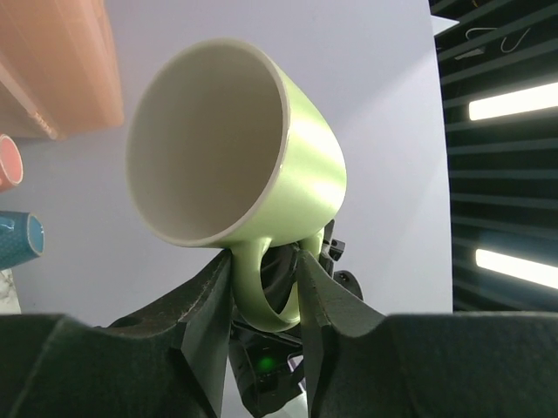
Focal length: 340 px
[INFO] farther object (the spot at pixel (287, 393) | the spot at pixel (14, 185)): the spot at pixel (14, 185)
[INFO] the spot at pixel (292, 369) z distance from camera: 34cm
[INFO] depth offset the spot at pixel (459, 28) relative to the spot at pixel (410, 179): 112cm
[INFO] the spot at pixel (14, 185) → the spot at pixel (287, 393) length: 37cm
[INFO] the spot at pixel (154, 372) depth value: 6cm
